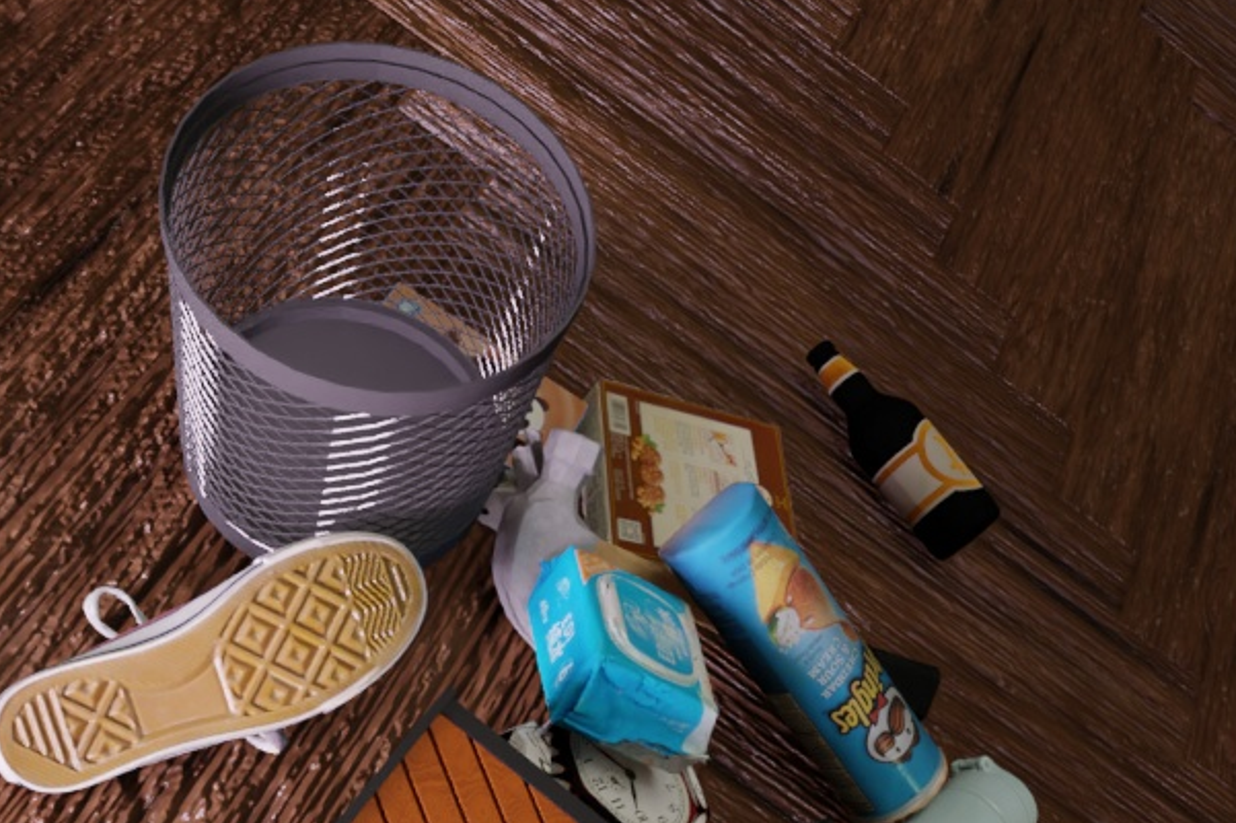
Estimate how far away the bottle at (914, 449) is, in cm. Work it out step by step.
Edge pixels: (813, 346), (974, 539)
Actual span across the line of sight: about 18.4 cm
Span in the image = sqrt((974 - 813)^2 + (539 - 346)^2) = 251 px
Focal length: about 1890 px
Depth = focal length * actual span / span in the image = 1890 * 18.4 / 251 = 138.5 cm
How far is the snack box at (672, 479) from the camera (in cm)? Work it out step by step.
Edge pixels: (582, 497), (790, 496)
Actual span across the line of sight: about 14.0 cm
Span in the image = sqrt((790 - 582)^2 + (497 - 496)^2) = 208 px
Depth = focal length * actual span / span in the image = 1890 * 14.0 / 208 = 127.2 cm
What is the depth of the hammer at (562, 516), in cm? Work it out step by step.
Edge pixels: (521, 434), (927, 710)
Actual span across the line of sight: about 31.2 cm
Span in the image = sqrt((927 - 521)^2 + (710 - 434)^2) = 491 px
Depth = focal length * actual span / span in the image = 1890 * 31.2 / 491 = 120.1 cm
